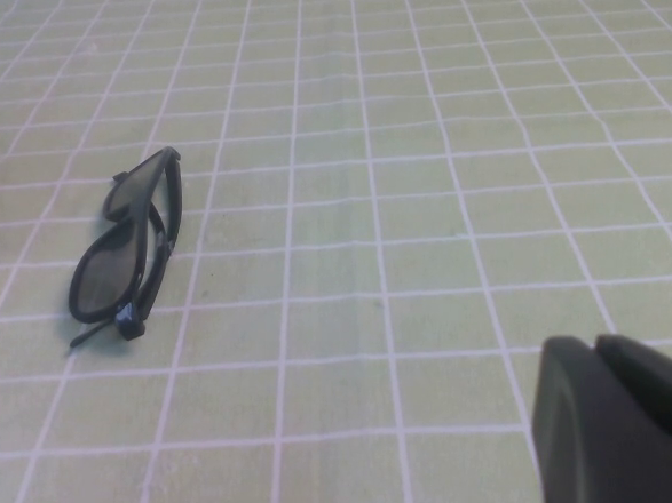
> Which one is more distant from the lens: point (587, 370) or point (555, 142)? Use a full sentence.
When point (587, 370) and point (555, 142) are compared by camera distance, the farther is point (555, 142).
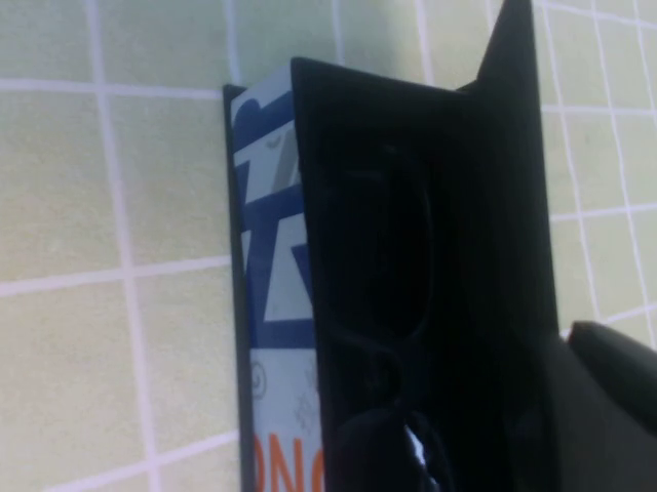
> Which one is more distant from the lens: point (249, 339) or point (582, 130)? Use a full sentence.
When point (249, 339) and point (582, 130) are compared by camera distance, the farther is point (582, 130).
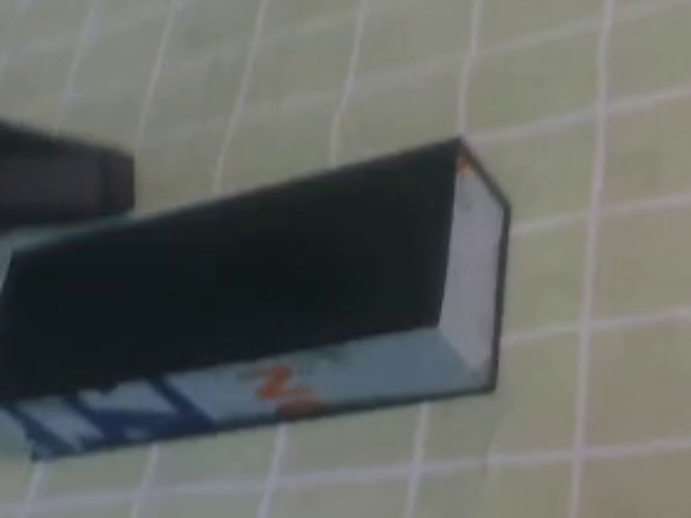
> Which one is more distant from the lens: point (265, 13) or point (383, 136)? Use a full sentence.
When point (265, 13) and point (383, 136) are compared by camera distance, the farther is point (265, 13).
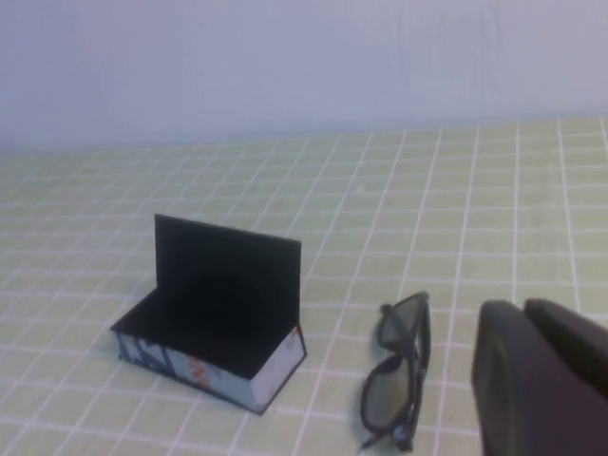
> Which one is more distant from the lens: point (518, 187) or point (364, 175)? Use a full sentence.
When point (518, 187) and point (364, 175) are compared by camera distance, the farther is point (364, 175).
